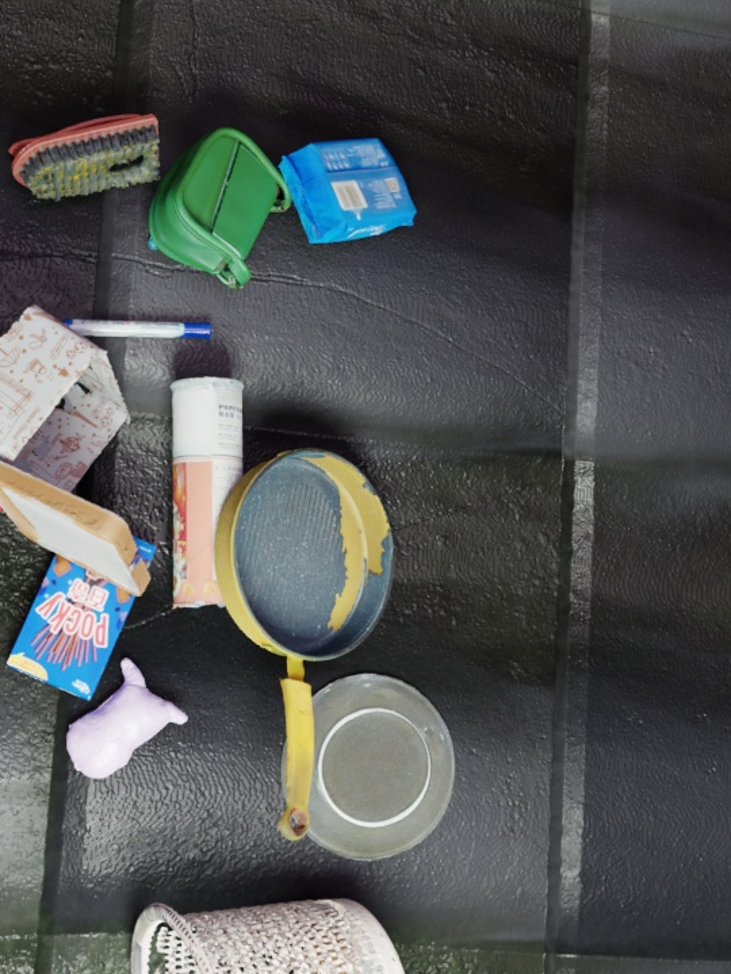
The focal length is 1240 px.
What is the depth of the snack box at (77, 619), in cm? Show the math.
Edge pixels: (95, 575), (47, 684)
Real size across the line of sight ≈ 11.2 cm
Size in the image = √((95 - 47)² + (684 - 575)²) = 119 px
Depth = focal length × real size / size in the image = 1240 × 11.2 / 119 = 116.7 cm
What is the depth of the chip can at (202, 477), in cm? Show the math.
Edge pixels: (207, 377), (207, 605)
Real size across the line of sight ≈ 21.7 cm
Size in the image = 605 - 377 = 228 px
Depth = focal length × real size / size in the image = 1240 × 21.7 / 228 = 118.0 cm
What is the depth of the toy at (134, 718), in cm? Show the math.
Edge pixels: (153, 692), (75, 770)
Real size across the line of sight ≈ 10.3 cm
Size in the image = √((153 - 75)² + (770 - 692)²) = 110 px
Depth = focal length × real size / size in the image = 1240 × 10.3 / 110 = 116.1 cm
